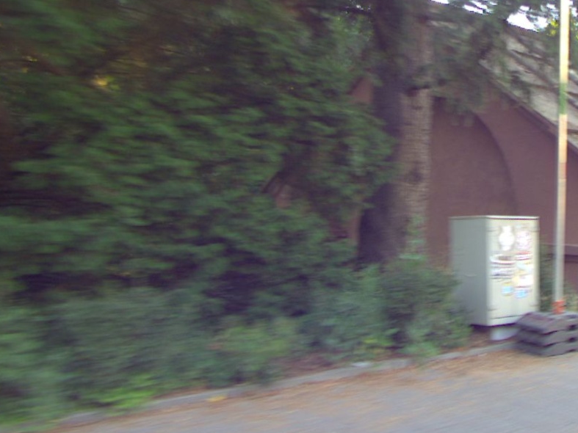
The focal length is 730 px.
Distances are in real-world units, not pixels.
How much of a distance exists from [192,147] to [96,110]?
0.70 m

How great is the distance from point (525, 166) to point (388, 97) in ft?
10.3

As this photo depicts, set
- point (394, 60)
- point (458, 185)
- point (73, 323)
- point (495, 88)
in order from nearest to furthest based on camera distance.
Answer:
point (73, 323), point (495, 88), point (394, 60), point (458, 185)

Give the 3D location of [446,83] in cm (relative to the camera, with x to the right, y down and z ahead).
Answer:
(144, -118, 654)

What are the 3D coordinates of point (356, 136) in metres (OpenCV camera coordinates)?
(0.66, -0.74, 7.01)

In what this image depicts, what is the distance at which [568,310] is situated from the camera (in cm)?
656

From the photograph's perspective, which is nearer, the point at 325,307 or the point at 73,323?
the point at 73,323

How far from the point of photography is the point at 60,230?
17.0 feet

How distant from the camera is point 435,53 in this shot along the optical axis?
622 cm

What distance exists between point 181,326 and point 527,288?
10.9 ft

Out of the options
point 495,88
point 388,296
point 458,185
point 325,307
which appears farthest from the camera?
point 458,185

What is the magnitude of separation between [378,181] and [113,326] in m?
4.70

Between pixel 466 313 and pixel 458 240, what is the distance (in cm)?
69

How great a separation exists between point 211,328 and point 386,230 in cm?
325

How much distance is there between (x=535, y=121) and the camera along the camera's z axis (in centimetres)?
1041

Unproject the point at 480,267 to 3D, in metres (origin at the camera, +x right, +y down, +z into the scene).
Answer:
(1.83, 0.47, 6.78)

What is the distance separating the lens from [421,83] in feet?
27.3

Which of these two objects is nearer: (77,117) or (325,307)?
(77,117)

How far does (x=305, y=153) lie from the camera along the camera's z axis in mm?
6724

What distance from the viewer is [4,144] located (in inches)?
246

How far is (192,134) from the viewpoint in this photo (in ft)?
18.8

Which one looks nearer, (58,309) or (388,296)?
(58,309)

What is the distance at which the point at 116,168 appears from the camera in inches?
212
